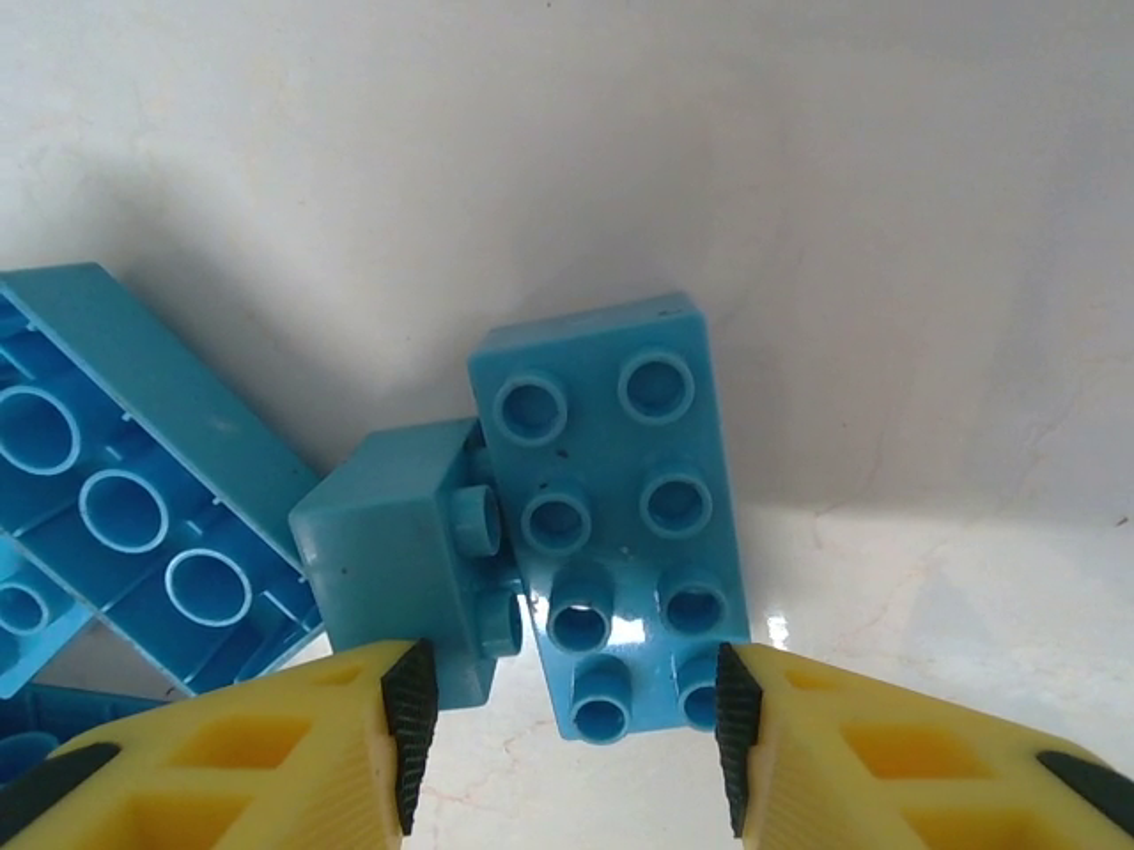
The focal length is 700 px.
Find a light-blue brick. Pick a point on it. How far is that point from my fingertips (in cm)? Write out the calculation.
Where the fingertips would meet: pixel (573, 673), depth ≈ 9.4 cm
Light-blue brick: pixel (613, 514), depth ≈ 9.6 cm
Ahead = object depth - fingertip depth = 9.6 - 9.4 = 0.2 cm
Right of the fingertips ≈ 0.6 cm
Down from the fingertips ≈ -2.1 cm
Distance = sqrt(ahead^2 + right^2 + down^2) = sqrt(0.2^2 + 0.6^2 + (-2.1)^2) = 2.2 cm
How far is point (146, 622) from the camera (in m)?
0.104
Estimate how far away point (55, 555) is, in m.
0.101
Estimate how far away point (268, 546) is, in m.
0.101
